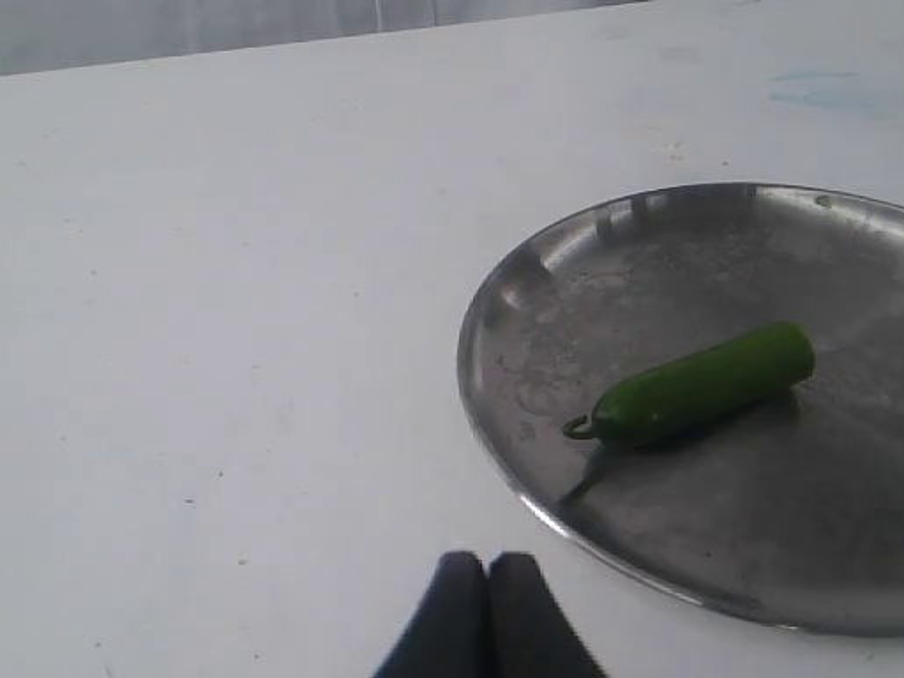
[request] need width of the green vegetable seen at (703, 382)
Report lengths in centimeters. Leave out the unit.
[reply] 2.6
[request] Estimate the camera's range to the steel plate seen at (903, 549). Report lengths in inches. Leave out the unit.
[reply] 10.8
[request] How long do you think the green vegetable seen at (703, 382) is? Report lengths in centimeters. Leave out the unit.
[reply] 9.5
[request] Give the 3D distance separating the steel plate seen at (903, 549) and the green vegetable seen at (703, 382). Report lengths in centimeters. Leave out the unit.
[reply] 8.2
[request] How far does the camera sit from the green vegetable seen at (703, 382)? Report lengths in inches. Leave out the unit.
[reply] 12.1
